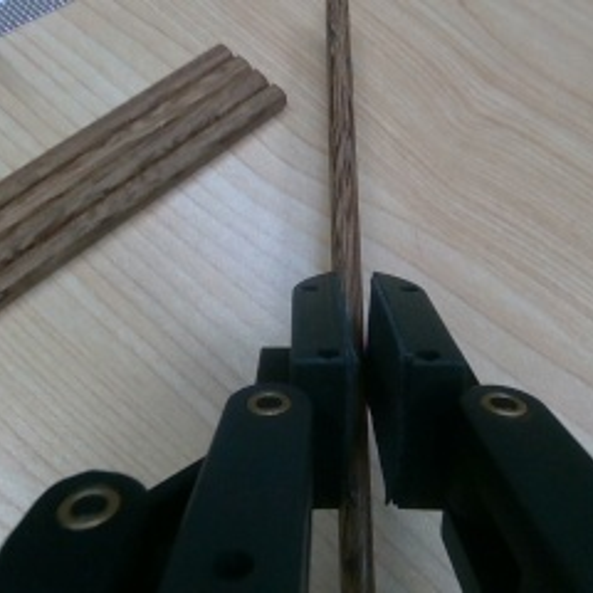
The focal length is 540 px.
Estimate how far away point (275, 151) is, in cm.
15.3
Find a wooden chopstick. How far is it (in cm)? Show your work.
Location: (201, 134)
Opposite edges: (5, 240), (34, 280)
Size in the image = sqrt((34 - 5)^2 + (280 - 240)^2) = 49 px
Physical size: about 1.2 cm
Distance = focal length * physical size / size in the image = 540 * 1.2 / 49 = 13.2 cm
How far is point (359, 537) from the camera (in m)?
0.085
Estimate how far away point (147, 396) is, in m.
0.119
